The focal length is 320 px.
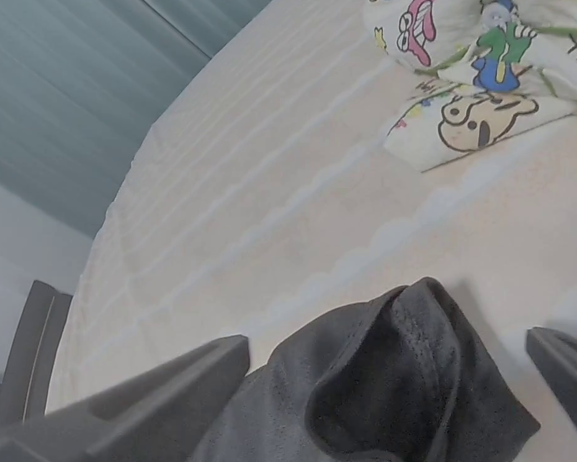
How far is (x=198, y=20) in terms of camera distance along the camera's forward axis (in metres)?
1.259

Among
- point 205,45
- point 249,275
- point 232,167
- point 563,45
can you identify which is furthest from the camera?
point 205,45

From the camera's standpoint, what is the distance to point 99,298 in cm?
58.8

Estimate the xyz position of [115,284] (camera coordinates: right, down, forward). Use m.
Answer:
(-0.287, 0.092, 0.529)

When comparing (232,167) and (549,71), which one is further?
(232,167)

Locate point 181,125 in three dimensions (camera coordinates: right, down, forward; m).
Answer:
(-0.273, -0.248, 0.780)

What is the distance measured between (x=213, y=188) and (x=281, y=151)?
11.9 cm

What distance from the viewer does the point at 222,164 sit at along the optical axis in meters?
0.395

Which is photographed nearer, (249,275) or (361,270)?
(361,270)

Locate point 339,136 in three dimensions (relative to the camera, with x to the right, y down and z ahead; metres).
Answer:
(0.037, -0.070, 0.233)

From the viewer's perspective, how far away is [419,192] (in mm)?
155

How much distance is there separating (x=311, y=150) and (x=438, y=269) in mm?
156

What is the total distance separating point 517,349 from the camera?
93mm

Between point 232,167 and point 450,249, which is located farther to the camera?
point 232,167

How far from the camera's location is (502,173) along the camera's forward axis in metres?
0.121

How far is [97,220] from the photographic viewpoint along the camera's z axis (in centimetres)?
219.7

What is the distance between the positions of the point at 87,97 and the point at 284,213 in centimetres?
179.0

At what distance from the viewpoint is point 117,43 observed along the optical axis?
4.341ft

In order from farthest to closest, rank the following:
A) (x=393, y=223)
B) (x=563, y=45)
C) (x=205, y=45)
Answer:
1. (x=205, y=45)
2. (x=393, y=223)
3. (x=563, y=45)

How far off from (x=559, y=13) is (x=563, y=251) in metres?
0.102

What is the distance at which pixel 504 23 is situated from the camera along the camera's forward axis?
0.371 feet

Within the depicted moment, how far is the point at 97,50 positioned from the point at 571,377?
6.064 feet

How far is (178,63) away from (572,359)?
168.9cm
